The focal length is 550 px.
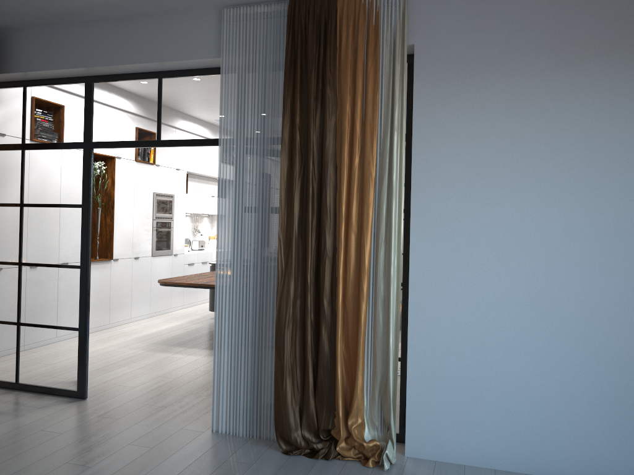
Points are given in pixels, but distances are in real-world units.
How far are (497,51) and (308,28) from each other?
1233 millimetres

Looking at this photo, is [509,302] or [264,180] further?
[264,180]

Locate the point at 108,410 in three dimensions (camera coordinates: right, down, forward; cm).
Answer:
(-164, 148, 431)

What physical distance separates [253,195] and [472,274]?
1574 millimetres

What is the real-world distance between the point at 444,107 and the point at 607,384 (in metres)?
1.95

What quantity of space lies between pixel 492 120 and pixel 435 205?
0.64m

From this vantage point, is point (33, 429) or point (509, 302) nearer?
point (509, 302)

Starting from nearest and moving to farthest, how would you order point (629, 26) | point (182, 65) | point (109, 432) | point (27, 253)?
point (629, 26), point (109, 432), point (182, 65), point (27, 253)

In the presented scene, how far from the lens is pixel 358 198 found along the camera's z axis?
362 centimetres

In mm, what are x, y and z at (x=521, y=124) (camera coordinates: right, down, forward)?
(1265, -615, 3403)

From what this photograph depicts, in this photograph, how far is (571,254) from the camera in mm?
3311

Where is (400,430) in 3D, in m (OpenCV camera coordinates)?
(0.58, 1.44, 3.80)

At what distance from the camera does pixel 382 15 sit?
11.9 feet

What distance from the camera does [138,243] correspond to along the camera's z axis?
8.24 meters

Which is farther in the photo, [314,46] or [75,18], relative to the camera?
[75,18]

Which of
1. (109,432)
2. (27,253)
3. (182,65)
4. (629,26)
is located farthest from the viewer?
(27,253)

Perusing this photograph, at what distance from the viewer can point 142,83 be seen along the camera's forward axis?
175 inches

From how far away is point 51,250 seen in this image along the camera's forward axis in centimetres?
469

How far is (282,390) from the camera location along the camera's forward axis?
3582 millimetres

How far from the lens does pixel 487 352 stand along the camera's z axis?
3.44 meters

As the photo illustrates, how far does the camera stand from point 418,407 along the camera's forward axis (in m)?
3.56

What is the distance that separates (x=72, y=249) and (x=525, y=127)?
367 cm

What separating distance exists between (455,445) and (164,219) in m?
6.49
